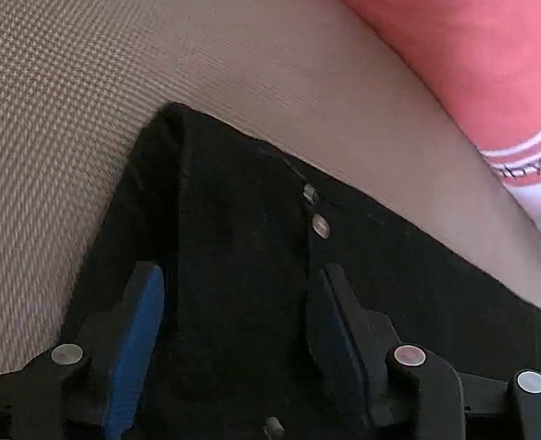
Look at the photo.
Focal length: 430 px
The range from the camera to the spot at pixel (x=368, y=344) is 9 cm.
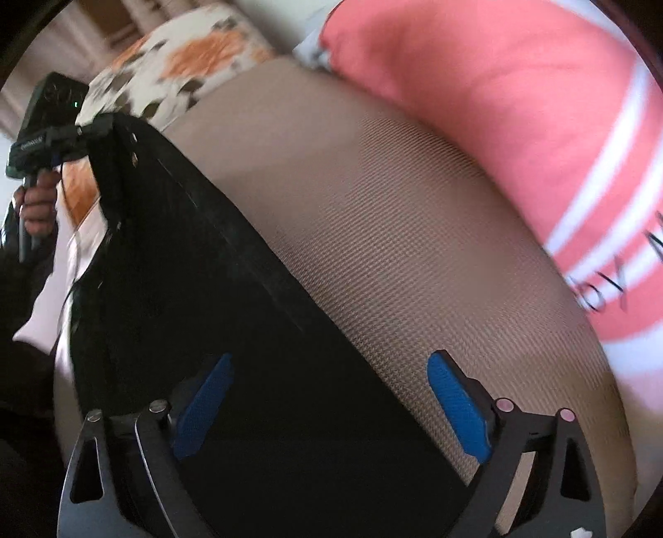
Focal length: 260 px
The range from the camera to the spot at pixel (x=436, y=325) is 13 cm.
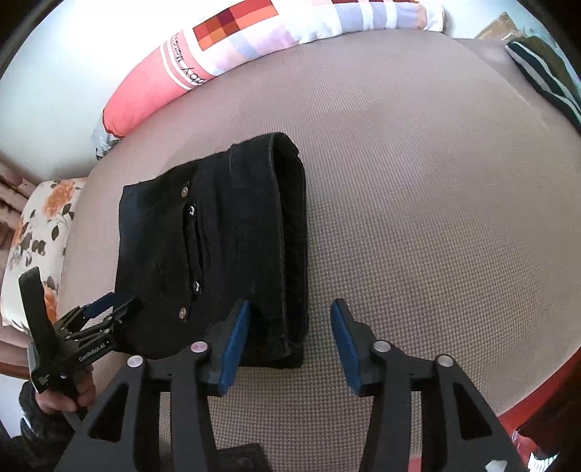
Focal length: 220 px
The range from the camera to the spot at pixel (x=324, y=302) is 17 cm.
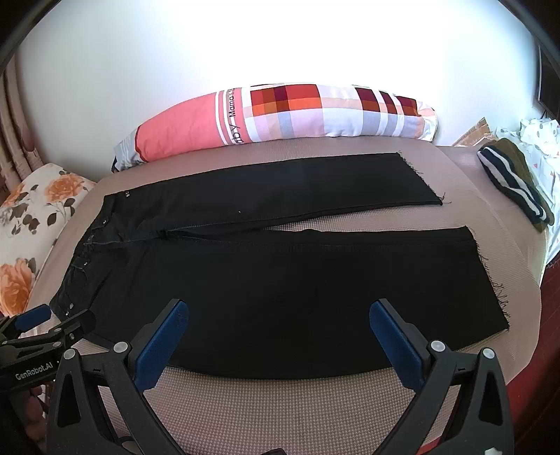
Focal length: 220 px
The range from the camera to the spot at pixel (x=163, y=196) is 41 cm.
